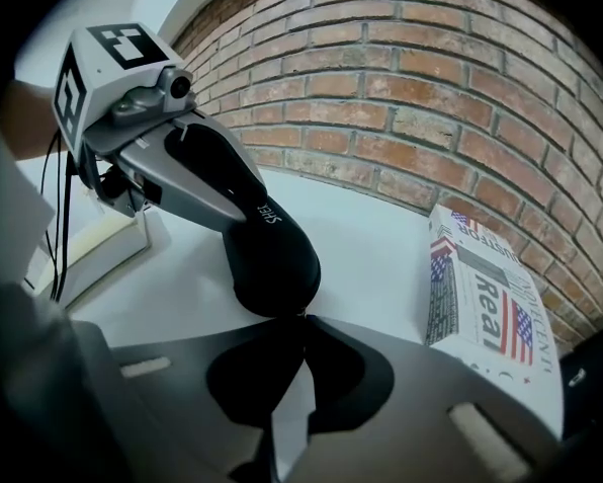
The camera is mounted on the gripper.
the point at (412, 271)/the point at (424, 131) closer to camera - The point at (412, 271)
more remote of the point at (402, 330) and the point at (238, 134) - The point at (238, 134)
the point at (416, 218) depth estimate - 24.4 cm
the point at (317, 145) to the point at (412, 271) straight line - 31.7 cm
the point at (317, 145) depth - 31.5 cm
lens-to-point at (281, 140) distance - 35.8 cm
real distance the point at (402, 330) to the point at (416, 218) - 22.7 cm
